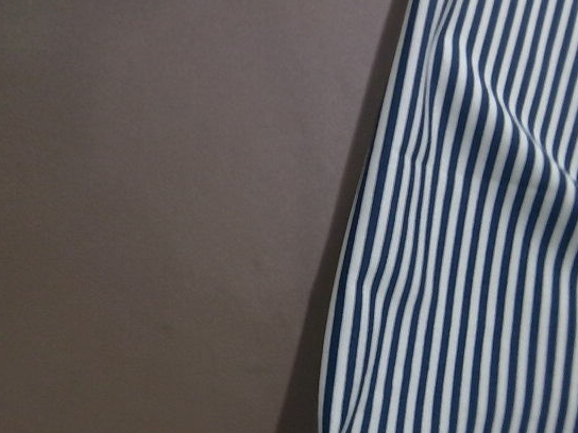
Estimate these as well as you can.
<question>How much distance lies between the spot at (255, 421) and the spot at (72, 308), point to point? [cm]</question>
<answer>6.8</answer>
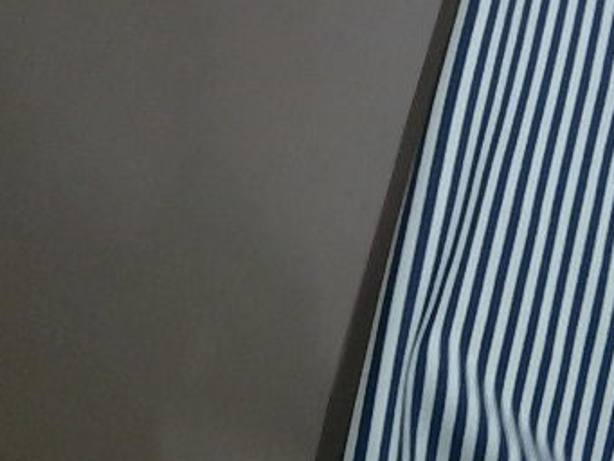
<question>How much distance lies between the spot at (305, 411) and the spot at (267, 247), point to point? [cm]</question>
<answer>4.5</answer>
